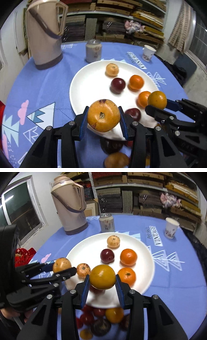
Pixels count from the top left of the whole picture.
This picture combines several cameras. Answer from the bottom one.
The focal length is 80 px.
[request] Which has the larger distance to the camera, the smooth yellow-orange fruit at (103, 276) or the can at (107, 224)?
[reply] The can.
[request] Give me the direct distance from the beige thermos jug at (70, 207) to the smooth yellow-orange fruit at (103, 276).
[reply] 14.5 inches.
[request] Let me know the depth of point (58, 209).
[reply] 12.8 inches.
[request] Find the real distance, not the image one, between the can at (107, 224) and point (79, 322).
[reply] 13.4 inches.
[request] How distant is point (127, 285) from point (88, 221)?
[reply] 20.9 inches.
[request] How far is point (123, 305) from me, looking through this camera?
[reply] 2.4 inches.
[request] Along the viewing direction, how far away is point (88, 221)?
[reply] 20.3 inches.
